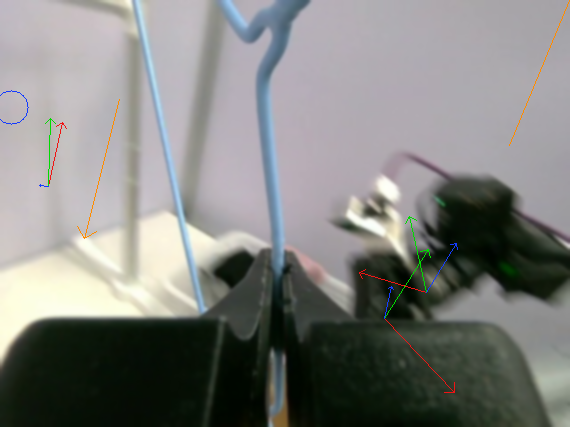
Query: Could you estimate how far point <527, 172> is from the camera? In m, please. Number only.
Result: 0.639
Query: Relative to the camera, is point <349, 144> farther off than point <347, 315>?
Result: yes
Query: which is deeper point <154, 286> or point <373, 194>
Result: point <154, 286>
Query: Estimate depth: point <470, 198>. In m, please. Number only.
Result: 0.313
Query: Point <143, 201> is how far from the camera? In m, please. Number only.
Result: 0.922
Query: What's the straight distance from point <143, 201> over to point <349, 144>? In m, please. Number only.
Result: 0.557
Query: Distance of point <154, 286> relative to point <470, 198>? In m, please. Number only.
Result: 0.635
